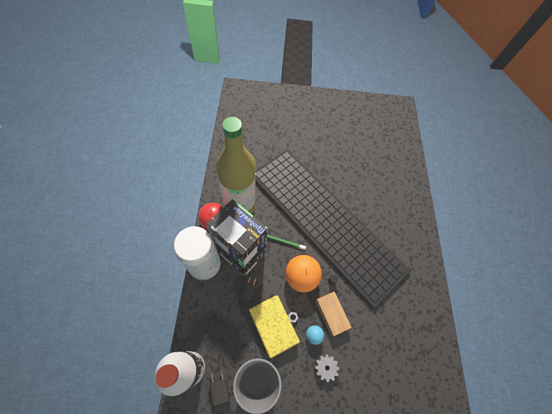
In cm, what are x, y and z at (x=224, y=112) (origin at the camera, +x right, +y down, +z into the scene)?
(-15.0, -27.4, 87.1)

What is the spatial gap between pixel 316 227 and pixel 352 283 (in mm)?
152

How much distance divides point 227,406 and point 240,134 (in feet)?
1.65

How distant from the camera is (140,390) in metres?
1.35

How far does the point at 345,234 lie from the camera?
718 millimetres

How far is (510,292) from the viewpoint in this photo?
1665mm

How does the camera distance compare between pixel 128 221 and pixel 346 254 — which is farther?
pixel 128 221

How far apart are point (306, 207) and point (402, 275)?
272mm

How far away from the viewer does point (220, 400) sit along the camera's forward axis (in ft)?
1.81

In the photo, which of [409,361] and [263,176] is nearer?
[409,361]

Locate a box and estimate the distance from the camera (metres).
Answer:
(238,237), 0.534 metres

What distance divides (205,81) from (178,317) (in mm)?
1968

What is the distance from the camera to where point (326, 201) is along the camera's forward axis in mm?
749

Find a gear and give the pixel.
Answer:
[330,370]

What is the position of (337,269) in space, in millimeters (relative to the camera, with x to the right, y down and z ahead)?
(140, 143, 687)

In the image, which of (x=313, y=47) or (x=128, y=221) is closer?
(x=128, y=221)

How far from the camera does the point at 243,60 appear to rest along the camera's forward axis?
2310 millimetres

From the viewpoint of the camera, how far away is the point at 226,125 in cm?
47.3

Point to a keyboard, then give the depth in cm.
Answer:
(332, 228), 71.9 cm

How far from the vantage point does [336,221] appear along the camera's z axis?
727 millimetres

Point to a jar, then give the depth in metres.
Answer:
(197, 252), 0.534 metres
